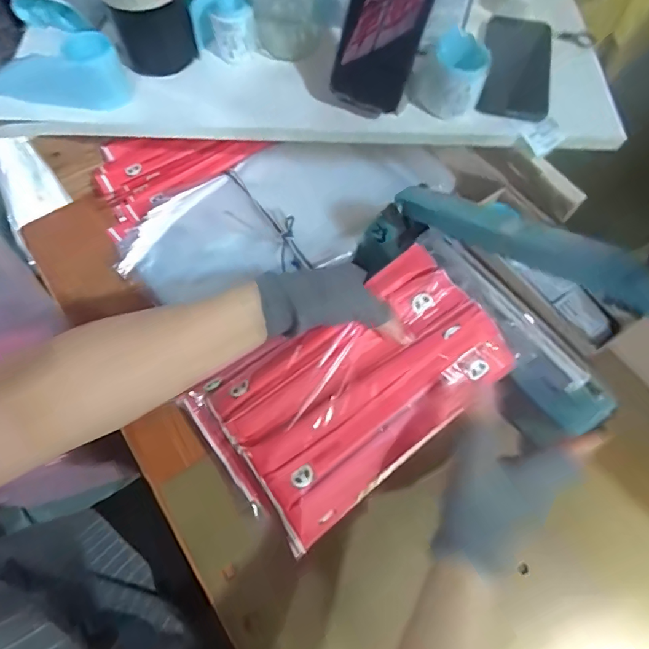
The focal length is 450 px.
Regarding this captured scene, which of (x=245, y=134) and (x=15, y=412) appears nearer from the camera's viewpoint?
(x=15, y=412)

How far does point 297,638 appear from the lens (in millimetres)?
398

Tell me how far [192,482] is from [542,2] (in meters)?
0.680

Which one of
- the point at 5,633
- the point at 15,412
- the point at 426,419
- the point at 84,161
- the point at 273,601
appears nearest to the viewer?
the point at 5,633

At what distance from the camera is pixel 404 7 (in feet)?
1.365

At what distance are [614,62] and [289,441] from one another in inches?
61.26

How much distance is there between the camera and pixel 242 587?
41.2 cm

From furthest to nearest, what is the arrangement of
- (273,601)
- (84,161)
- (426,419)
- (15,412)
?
(84,161)
(273,601)
(426,419)
(15,412)

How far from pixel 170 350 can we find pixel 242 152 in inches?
13.13

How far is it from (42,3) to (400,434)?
0.615m

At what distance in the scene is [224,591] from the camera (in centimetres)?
40.8

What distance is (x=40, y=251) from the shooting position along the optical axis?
0.552 metres

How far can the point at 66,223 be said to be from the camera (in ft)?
1.857

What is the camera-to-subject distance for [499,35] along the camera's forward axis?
56.0 cm

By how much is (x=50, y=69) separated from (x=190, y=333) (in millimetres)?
345

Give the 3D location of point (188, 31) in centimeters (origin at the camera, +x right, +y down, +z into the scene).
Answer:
(-14.7, -31.7, 48.2)

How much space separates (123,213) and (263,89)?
0.762 ft

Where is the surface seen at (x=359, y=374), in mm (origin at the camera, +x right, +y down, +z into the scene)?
(29, 42, 378)

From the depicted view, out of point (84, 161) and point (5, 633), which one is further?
point (84, 161)

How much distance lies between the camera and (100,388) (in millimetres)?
330

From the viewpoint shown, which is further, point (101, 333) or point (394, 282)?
point (394, 282)

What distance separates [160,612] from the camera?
40.9 cm

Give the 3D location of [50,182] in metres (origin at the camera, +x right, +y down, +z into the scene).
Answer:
(-0.522, -0.271, 0.850)
